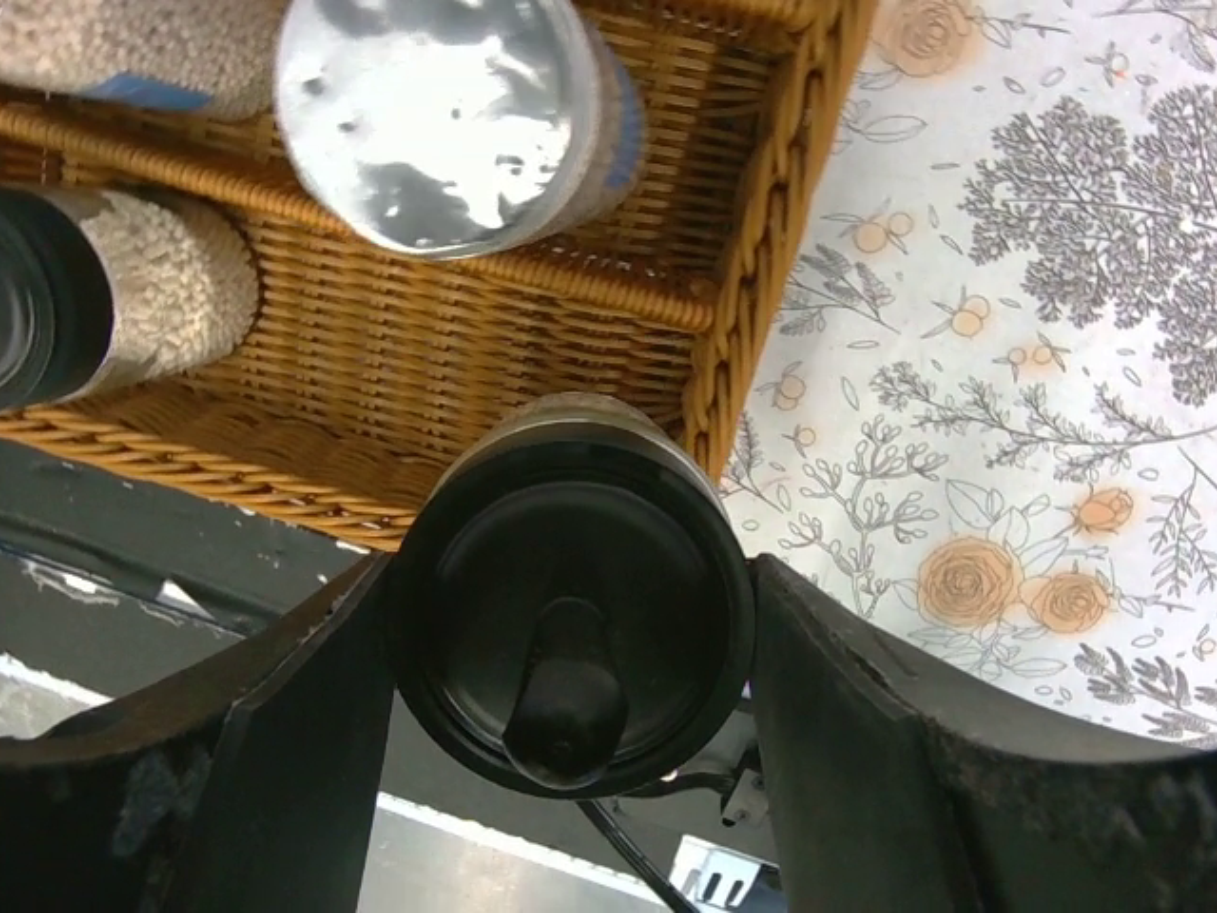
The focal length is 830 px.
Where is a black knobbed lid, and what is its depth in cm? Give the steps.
Position in the image: (565, 588)
Opposite edges: (404, 695), (733, 537)
Size in pixels = √((733 - 404)² + (695 - 537)²) = 365 px
Real size ≈ 6.0 cm
Depth = focal length · real size / size in pixels = 830 · 6.0 / 365 = 13.6 cm
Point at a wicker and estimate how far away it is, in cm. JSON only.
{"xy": [404, 347], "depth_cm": 32.0}
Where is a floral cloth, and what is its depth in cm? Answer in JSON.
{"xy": [1052, 465], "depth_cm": 30.9}
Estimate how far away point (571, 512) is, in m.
0.128
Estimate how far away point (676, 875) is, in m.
0.384
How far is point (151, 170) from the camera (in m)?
0.254
